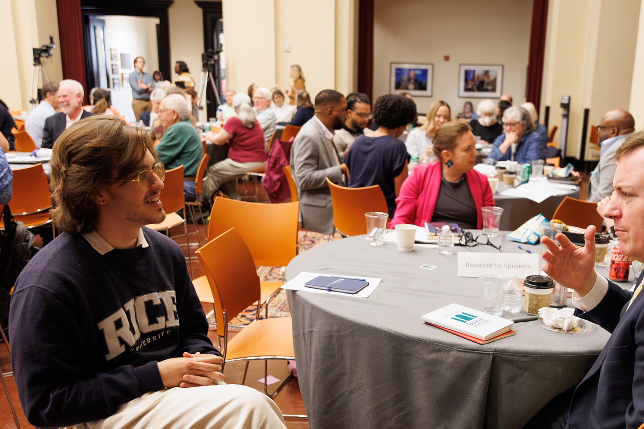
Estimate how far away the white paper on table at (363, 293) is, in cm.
229.9
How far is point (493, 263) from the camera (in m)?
2.602
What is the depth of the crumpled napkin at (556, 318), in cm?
199.2
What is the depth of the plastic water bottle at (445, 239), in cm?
285.2
